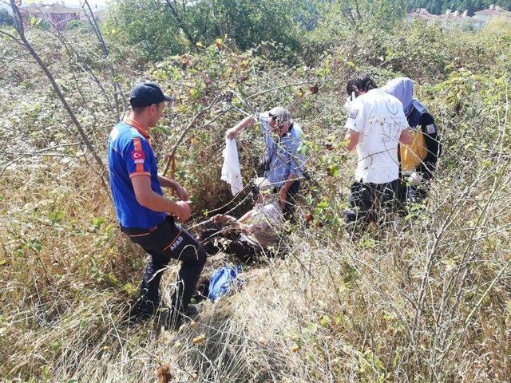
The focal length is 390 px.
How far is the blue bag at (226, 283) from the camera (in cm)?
289.6
